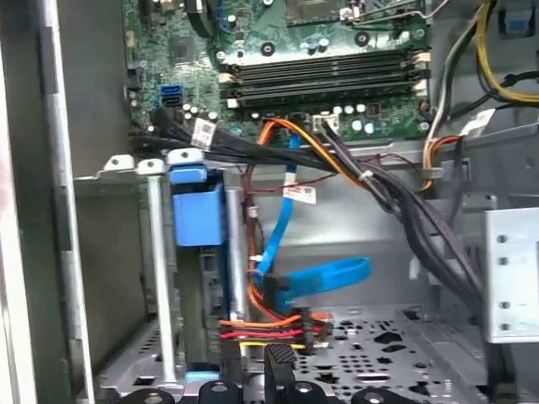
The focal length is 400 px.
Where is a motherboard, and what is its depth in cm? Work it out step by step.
Location: (236, 45)
Endpoints: (126, 52), (428, 52)
Span in the image = 428 - 126 = 302 px
Real span ≈ 24.1 cm
Depth = focal length * real span / span in the image = 400 * 24.1 / 302 = 31.9 cm
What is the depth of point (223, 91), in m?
0.312
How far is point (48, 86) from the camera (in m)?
0.189
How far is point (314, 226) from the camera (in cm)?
34.6
